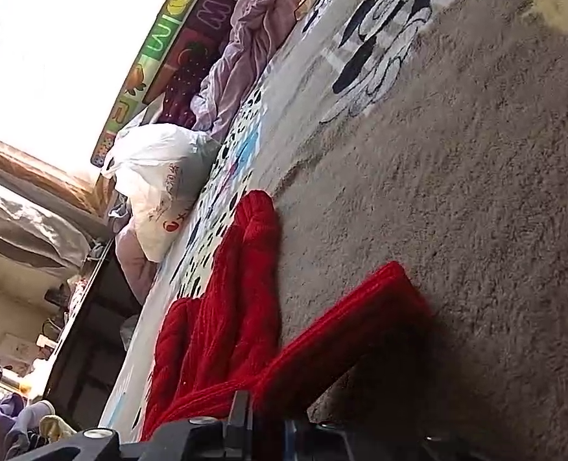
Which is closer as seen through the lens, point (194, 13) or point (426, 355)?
point (426, 355)

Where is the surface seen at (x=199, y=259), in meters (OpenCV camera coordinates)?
(-0.116, 0.040, 0.656)

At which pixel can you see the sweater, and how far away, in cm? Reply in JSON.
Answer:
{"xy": [337, 329], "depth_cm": 13.6}

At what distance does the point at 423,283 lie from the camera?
0.166m

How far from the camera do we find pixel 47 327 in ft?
6.742

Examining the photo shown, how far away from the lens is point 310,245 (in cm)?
30.0

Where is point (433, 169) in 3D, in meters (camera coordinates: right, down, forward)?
(0.064, -0.027, 0.201)

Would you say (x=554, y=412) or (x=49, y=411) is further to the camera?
(x=49, y=411)

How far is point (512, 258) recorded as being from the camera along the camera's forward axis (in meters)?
0.129

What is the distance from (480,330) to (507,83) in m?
0.106

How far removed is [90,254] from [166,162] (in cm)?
105.2

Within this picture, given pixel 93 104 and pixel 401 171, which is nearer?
pixel 401 171

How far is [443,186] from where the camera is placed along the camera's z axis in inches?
7.26

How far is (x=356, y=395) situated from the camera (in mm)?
165

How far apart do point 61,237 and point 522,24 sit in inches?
82.66

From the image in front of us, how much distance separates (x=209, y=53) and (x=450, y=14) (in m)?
1.579

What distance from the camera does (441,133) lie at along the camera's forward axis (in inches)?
8.33

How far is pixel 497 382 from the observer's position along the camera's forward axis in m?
0.112
